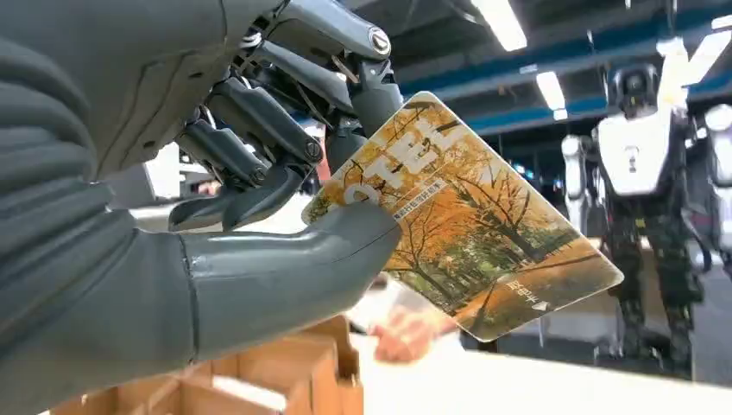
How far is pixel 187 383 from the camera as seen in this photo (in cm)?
25.9

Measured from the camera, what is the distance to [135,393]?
1.004ft
